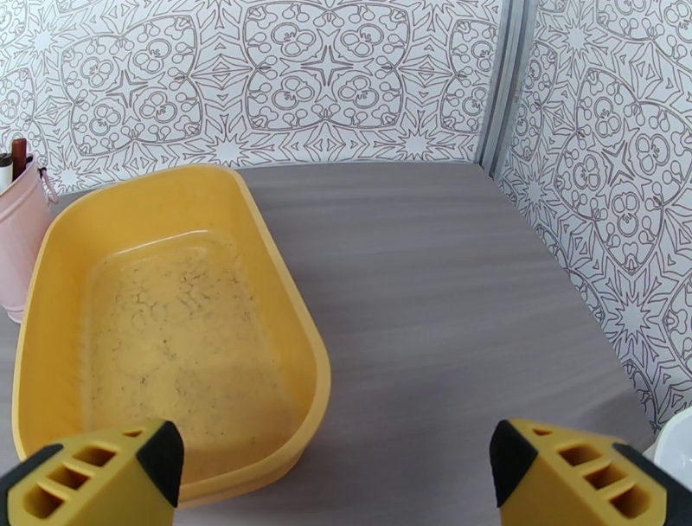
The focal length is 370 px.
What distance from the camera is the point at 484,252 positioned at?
0.999 ft

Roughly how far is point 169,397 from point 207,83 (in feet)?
1.060

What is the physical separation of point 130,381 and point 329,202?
0.235m

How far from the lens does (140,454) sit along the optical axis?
0.222ft

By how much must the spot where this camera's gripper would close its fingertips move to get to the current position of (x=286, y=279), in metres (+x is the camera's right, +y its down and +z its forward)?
(-0.028, -0.044, 0.076)

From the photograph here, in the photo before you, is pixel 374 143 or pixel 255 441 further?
pixel 374 143

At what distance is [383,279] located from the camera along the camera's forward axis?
27.4 cm

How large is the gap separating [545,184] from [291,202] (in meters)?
0.294

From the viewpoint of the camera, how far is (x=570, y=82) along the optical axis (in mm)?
294

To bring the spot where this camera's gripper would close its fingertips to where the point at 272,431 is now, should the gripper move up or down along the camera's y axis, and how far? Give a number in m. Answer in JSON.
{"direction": "down", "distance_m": 0.038}

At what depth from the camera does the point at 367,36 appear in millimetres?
341

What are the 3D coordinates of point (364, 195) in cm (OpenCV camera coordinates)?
(2.0, -7.0, 35.5)

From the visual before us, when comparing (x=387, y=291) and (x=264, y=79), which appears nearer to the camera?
(x=387, y=291)

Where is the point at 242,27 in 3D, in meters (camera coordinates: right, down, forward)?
(-0.107, -0.253, 0.307)

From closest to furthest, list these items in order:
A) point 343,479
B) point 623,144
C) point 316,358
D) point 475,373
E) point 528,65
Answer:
point 316,358, point 343,479, point 475,373, point 623,144, point 528,65

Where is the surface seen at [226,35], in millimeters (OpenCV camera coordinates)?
(-124, -246, 309)

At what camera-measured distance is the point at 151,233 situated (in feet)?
0.905

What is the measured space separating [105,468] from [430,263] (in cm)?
26.7

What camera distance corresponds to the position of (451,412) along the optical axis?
0.195m

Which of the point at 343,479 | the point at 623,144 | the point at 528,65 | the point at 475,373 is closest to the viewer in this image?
the point at 343,479

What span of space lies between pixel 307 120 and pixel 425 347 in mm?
295

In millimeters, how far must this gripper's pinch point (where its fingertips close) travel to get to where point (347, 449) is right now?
99

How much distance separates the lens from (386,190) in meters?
0.365

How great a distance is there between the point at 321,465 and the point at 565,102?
0.409 metres

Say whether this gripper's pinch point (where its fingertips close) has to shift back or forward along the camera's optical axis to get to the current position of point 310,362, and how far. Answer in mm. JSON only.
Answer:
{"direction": "forward", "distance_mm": 59}

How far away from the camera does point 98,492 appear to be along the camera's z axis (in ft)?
0.158

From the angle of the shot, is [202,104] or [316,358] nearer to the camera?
[316,358]
